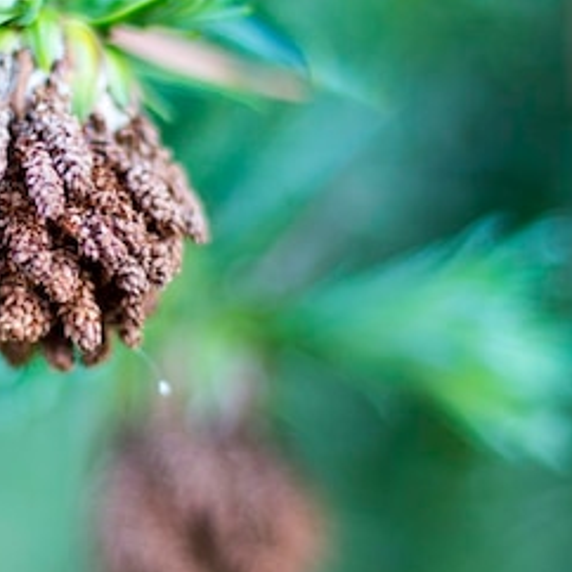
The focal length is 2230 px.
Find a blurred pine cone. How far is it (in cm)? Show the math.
Location: (204, 516)
Opposite edges: (102, 497), (322, 537)
Apparent size = √((322 − 102)² + (537 − 497)²) = 224 px
Physical size ≈ 2.0 cm
Distance from the camera = focal length × physical size ÷ apparent size = 2230 × 2.0 ÷ 224 = 19.9 cm
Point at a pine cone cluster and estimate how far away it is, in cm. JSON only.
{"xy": [41, 223], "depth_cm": 14.5}
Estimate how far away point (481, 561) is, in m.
0.234
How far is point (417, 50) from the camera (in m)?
0.227
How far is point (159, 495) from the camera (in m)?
0.197
